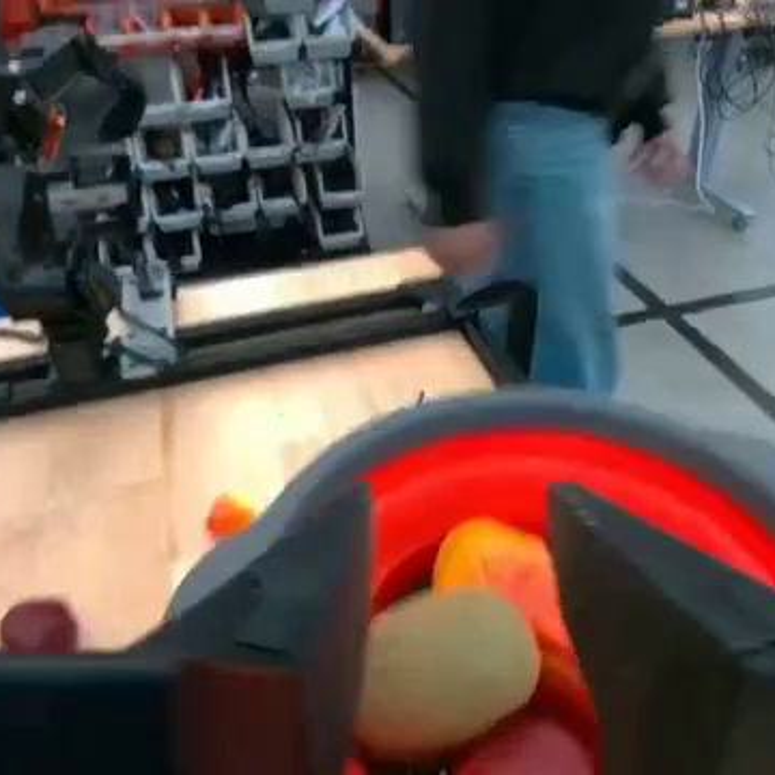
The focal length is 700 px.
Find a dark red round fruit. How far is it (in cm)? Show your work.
Pixel: (39, 623)
Edge pixels: (1, 626), (76, 626)
Apparent size = 76 - 1 = 75 px
Real size ≈ 4.3 cm
Distance from the camera = focal length * real size / apparent size = 700 * 4.3 / 75 = 40.1 cm
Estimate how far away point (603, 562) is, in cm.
8.2
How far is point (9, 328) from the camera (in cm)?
74.1
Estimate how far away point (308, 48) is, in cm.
204.2
